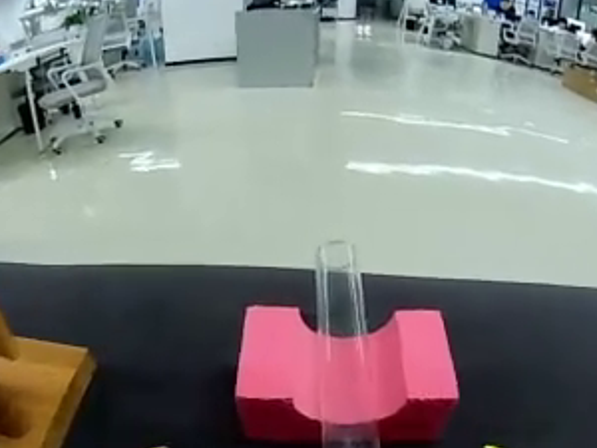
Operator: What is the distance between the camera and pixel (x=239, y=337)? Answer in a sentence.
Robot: I'd say 0.2 meters.
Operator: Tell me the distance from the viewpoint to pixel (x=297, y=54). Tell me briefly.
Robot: 3.6 meters, roughly.
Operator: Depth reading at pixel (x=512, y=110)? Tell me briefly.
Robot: Roughly 3.5 meters.
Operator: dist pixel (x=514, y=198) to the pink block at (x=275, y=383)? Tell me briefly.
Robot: Best guess: 2.3 meters.
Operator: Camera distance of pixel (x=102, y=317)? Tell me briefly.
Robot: 0.2 meters, roughly.
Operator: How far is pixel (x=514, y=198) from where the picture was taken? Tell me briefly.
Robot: Maybe 2.1 meters.
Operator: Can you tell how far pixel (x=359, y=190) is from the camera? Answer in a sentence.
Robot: It's 2.1 meters away.
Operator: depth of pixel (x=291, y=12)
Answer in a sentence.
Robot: That's 3.4 meters.
